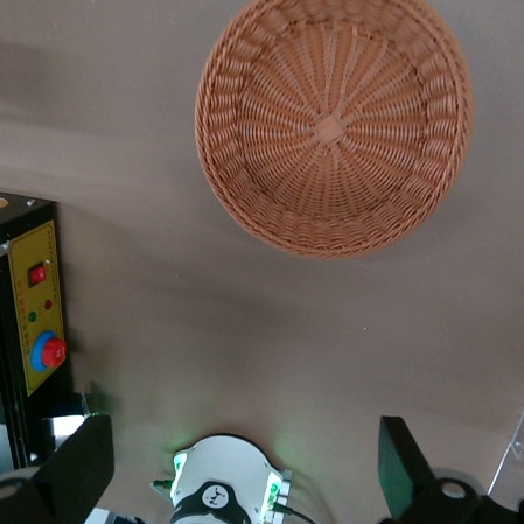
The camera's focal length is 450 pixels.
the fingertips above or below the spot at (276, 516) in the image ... Above.
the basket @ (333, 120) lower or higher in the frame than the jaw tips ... Higher.
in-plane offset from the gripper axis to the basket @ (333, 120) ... Right by 2.9 inches, up by 6.8 inches.
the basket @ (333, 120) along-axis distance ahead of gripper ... 15.6 inches.
